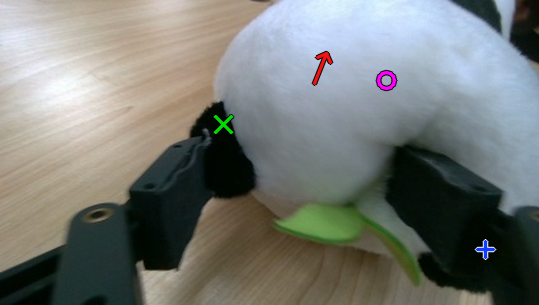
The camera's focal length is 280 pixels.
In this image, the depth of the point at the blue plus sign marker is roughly 2.6 inches.
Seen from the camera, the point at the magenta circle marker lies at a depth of 3.5 inches.
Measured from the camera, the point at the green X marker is 3.8 inches away.
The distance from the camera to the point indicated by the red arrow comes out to 3.6 inches.
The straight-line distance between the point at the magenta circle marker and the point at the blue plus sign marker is 2.1 inches.
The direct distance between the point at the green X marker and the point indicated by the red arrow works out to 1.6 inches.
